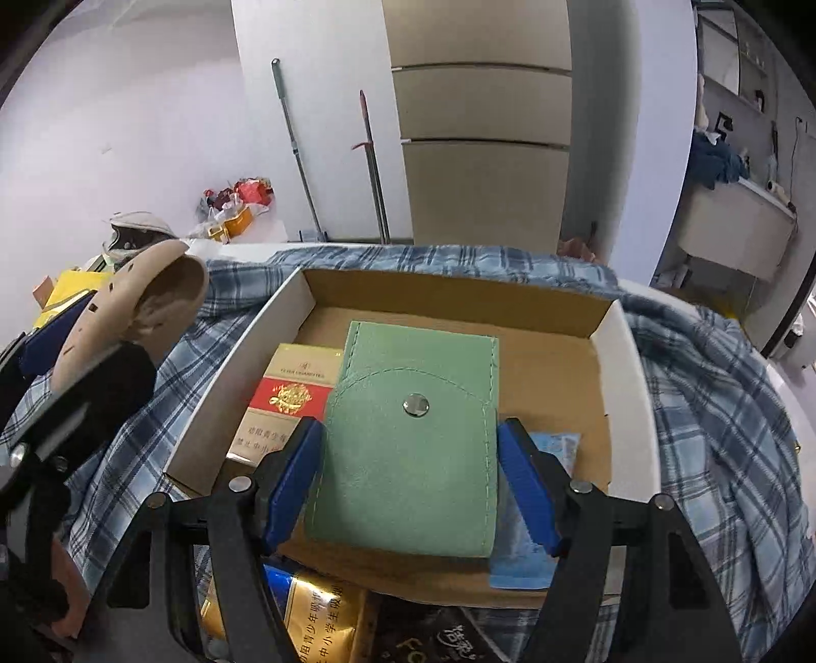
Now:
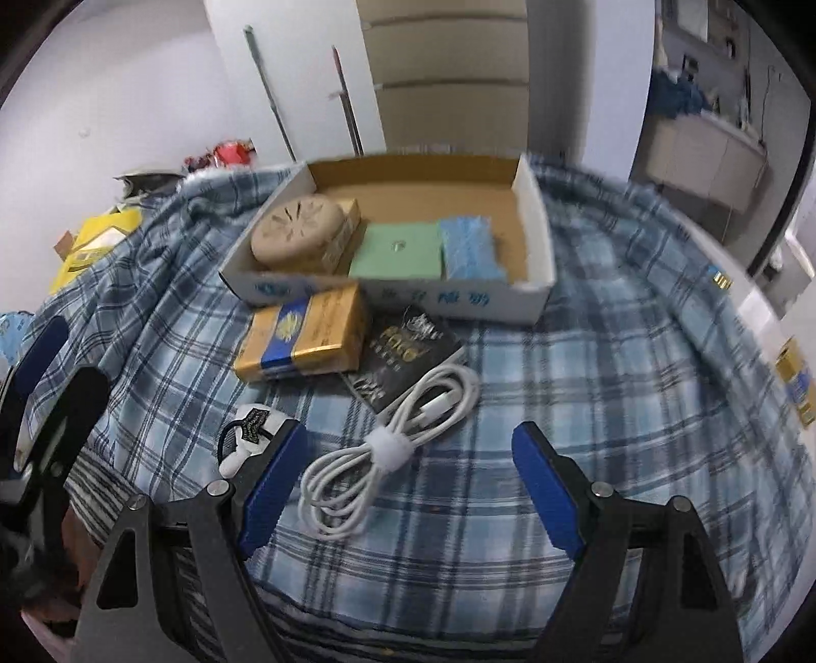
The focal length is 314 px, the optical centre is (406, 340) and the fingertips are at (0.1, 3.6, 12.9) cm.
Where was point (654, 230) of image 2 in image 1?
[755, 417]
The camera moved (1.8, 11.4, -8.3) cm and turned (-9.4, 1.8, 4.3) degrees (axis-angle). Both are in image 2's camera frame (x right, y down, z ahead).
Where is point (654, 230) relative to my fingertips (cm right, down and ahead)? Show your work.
Same point in image 1: (755, 417)
Lens distortion: too large to triangulate
Estimated depth ≈ 20.0 cm
Right of the camera ≈ 21.9 cm
Down from the camera ≈ -9.7 cm
Offset = (right, down, depth) − fingertips = (21.9, -9.7, 20.0) − (0.1, 3.6, 12.9) = (21.8, -13.3, 7.1) cm
Between the fingers? no
